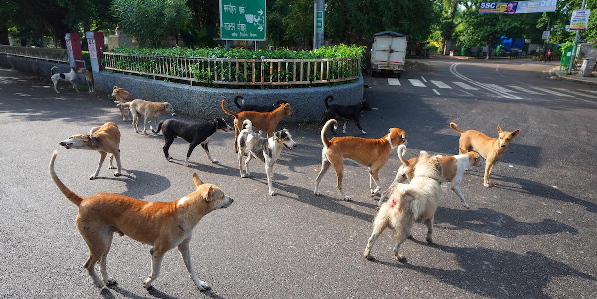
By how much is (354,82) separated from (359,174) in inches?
254

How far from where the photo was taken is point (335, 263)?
4.08 m

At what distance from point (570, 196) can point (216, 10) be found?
24.5 metres

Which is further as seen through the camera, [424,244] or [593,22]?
[593,22]

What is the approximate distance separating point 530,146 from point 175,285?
9262mm

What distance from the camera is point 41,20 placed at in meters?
26.0

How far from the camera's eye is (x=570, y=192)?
247 inches

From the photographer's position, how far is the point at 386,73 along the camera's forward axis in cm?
2267

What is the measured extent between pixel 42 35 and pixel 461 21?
55.5 metres

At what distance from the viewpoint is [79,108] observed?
12.1 m

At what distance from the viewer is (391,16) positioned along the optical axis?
2361 centimetres

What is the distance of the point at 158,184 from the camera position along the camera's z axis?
615 centimetres

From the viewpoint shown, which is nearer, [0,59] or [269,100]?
[269,100]

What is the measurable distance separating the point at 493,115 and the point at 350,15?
1496 cm

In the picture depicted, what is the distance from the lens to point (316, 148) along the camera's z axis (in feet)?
27.8

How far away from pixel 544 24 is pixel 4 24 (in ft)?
174

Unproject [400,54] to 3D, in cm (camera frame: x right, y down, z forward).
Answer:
(674, -625, 2180)

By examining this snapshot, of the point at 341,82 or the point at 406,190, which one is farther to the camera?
the point at 341,82

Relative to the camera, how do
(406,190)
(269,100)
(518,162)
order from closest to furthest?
1. (406,190)
2. (518,162)
3. (269,100)

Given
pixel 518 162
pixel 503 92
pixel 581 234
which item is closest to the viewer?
pixel 581 234

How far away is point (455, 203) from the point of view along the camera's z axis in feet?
18.8

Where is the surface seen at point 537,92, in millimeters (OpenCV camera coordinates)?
(12392, -2953, 17141)

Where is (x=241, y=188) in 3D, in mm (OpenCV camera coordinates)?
(-1057, 724, 6133)
